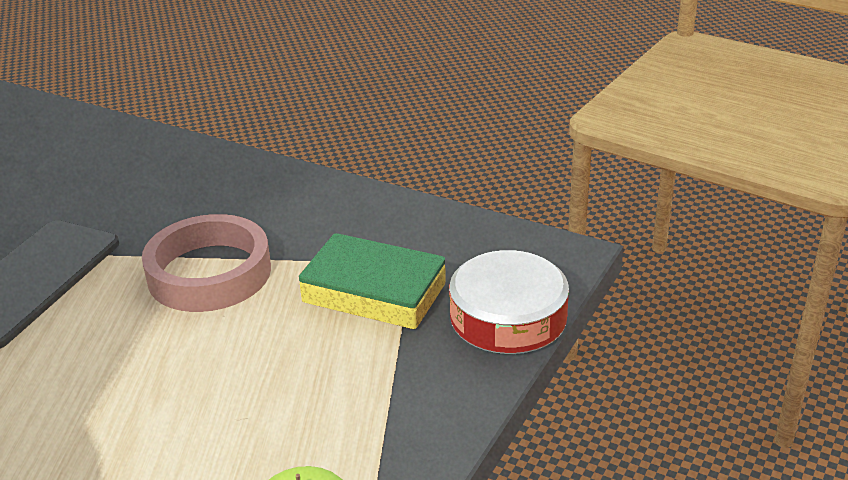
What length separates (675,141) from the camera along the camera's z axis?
1.505 meters

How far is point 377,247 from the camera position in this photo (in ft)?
2.607

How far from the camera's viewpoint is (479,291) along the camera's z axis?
0.734 m

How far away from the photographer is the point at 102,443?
670 millimetres

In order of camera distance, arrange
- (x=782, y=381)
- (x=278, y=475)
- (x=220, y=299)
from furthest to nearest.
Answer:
(x=782, y=381) > (x=220, y=299) > (x=278, y=475)

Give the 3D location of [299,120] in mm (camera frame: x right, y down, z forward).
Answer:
(-307, -294, 2561)

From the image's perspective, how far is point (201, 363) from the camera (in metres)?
0.730

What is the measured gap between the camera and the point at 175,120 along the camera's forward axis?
258.1cm

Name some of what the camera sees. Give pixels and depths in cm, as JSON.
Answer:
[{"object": "can", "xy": [508, 302], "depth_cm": 72.2}, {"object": "sponge", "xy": [373, 280], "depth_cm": 76.1}]

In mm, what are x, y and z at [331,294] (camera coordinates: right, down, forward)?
(-68, 40, 764)

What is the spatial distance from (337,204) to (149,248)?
169mm

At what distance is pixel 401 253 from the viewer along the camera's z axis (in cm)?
78.7

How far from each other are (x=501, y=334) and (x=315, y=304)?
148 mm

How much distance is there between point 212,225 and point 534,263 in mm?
264

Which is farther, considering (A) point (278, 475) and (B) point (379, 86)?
(B) point (379, 86)

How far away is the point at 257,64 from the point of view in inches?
111.46

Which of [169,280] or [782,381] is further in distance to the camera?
[782,381]

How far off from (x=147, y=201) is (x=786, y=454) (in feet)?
3.715
